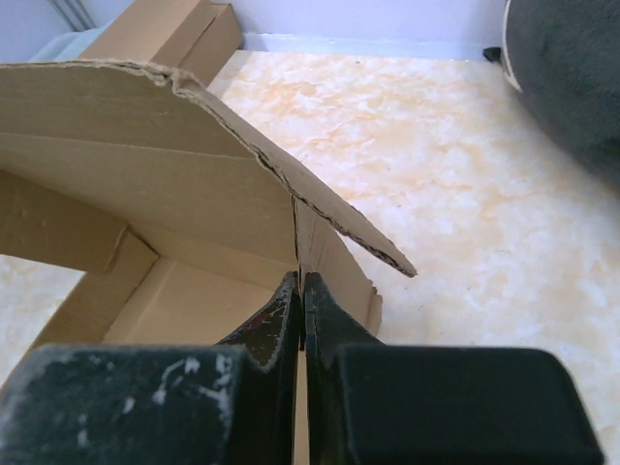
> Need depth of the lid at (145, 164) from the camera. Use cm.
About 17.8cm
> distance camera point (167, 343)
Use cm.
About 35.5cm
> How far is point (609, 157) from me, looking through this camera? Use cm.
About 28.3cm
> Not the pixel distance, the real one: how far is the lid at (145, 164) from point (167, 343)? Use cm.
About 23.0cm
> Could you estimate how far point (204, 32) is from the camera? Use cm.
About 54.4cm
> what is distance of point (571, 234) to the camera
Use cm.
About 33.2cm
